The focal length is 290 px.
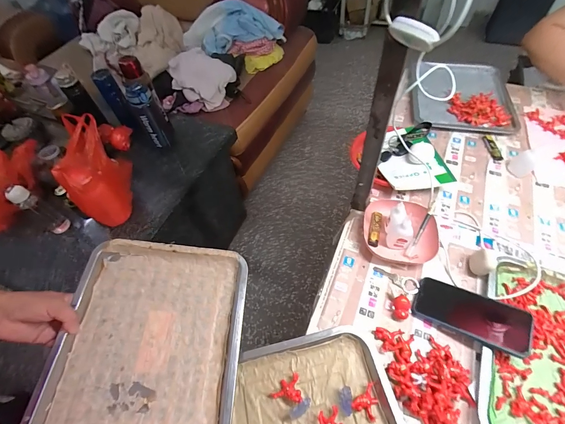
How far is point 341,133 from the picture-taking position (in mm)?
1807

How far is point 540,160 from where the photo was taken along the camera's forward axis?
0.665m

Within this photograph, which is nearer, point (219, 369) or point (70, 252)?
point (219, 369)

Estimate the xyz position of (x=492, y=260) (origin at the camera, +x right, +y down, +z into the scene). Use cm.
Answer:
(37.2, 8.7, 50.6)

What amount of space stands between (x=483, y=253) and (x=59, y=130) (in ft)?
4.879

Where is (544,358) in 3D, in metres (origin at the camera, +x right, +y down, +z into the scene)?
(0.409, 0.229, 0.446)

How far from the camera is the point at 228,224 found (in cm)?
136.4

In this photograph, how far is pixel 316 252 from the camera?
132.4 cm

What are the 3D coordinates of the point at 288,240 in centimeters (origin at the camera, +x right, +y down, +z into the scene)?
(2.7, 13.7, 137.2)

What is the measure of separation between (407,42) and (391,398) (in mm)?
481

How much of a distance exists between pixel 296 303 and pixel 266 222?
433mm

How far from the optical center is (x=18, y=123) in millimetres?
1022

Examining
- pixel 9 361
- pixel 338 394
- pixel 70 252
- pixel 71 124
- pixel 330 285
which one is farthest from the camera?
pixel 9 361

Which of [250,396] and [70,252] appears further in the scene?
[70,252]

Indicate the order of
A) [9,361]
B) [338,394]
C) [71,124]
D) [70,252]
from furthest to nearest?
[9,361] > [70,252] > [71,124] > [338,394]

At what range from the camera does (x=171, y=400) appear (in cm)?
41.0

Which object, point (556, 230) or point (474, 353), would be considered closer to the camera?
point (474, 353)

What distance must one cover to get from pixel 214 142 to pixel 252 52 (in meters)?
0.665

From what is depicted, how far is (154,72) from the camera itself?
1.500 metres

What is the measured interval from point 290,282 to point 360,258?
2.404ft

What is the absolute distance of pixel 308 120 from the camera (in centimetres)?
197.8

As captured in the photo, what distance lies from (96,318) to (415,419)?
0.502m

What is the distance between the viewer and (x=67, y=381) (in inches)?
15.64
